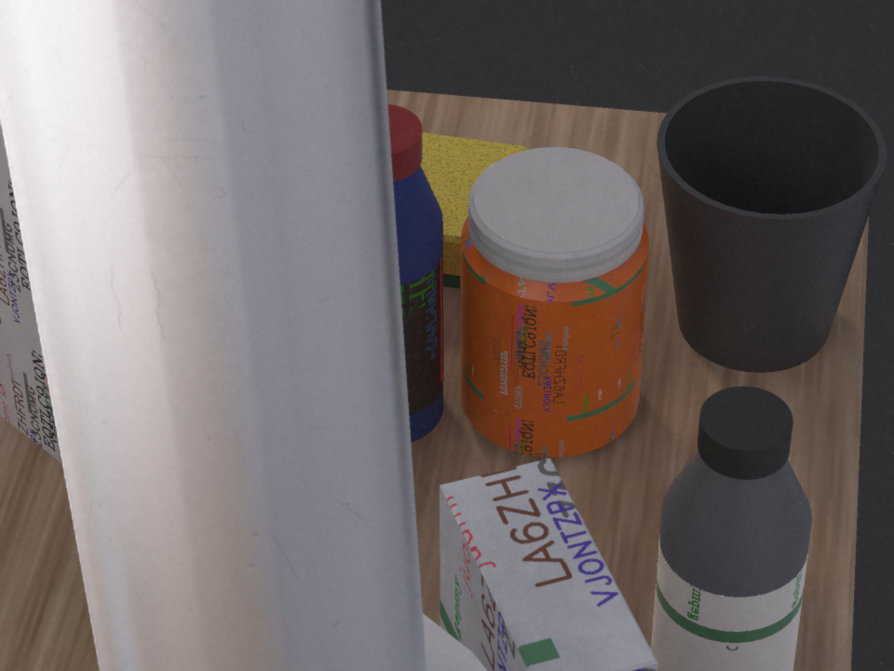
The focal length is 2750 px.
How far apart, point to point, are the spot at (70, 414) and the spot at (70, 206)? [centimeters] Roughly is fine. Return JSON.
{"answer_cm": 6}
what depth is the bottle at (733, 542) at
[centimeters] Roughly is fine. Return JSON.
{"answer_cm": 89}
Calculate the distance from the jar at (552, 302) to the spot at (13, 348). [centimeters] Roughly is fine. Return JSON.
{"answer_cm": 21}
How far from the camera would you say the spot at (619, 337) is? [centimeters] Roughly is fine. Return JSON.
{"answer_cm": 103}
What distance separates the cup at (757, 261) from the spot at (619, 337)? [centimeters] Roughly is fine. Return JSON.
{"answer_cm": 7}
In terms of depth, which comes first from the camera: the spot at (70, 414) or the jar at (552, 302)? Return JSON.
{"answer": "spot at (70, 414)"}
